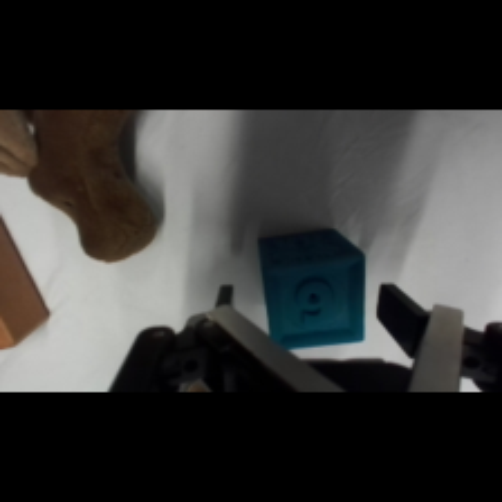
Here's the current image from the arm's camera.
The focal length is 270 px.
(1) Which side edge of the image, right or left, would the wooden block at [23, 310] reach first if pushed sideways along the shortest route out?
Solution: left
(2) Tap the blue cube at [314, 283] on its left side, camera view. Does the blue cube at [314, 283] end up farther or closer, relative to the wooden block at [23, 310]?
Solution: farther
